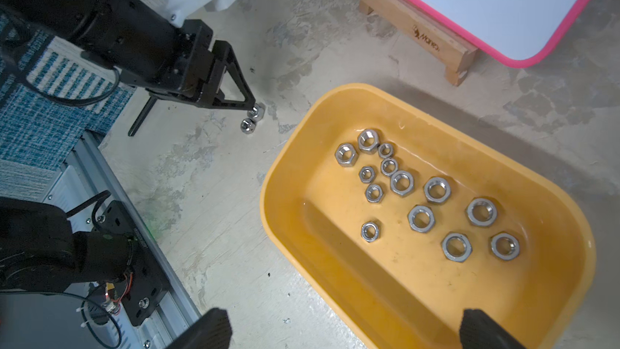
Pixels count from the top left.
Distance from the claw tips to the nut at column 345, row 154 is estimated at 8.7 inches.
